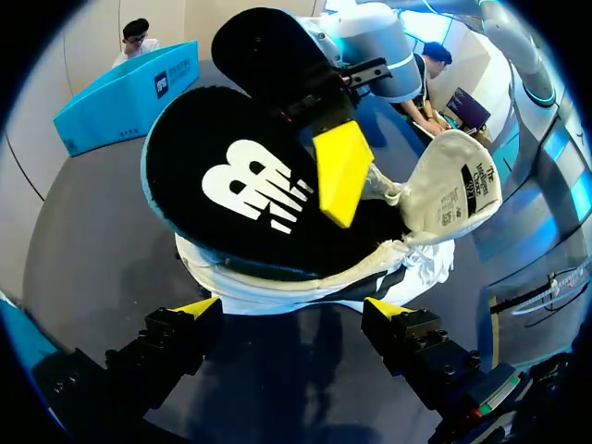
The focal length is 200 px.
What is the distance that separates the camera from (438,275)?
0.491 feet

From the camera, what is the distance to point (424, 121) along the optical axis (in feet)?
2.837

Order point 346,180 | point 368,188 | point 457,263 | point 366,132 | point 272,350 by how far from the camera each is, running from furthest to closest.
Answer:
point 366,132 → point 457,263 → point 272,350 → point 368,188 → point 346,180

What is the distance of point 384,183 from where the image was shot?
0.124 meters

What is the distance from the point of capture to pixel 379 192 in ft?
0.430

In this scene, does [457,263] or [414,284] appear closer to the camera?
[414,284]

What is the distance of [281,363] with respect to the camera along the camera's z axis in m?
0.148

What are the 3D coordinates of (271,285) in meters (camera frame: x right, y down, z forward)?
(-0.012, 0.032, 0.103)

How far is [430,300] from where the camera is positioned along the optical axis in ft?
0.654

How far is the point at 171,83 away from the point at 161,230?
0.378m

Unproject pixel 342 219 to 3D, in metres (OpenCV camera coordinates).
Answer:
(0.018, -0.002, 0.070)

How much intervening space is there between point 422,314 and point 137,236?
273 millimetres

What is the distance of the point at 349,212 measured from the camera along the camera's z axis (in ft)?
0.234

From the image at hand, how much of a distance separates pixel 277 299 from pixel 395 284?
101 millimetres

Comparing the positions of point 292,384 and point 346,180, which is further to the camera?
point 292,384

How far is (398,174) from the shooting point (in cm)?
30.8

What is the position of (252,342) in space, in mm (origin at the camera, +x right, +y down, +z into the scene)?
(-38, 107, 154)

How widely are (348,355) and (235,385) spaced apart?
0.113 meters

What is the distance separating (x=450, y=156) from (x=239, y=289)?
15.3 cm

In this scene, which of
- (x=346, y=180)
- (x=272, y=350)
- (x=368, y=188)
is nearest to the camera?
(x=346, y=180)

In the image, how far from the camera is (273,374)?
5.58 inches

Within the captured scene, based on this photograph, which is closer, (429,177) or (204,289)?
(429,177)
